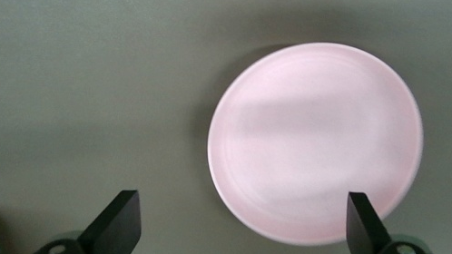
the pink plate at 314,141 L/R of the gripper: right
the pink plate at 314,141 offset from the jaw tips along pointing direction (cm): 18.7
